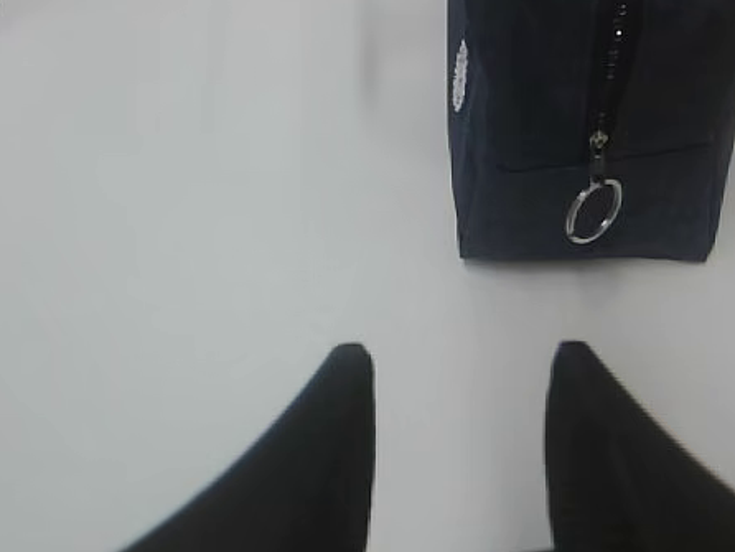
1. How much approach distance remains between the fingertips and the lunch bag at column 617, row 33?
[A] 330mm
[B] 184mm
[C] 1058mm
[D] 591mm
B
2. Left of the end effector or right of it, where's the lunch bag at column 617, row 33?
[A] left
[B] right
B
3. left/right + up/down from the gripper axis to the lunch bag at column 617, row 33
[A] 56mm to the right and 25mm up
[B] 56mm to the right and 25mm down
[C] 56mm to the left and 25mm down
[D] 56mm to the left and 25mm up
A
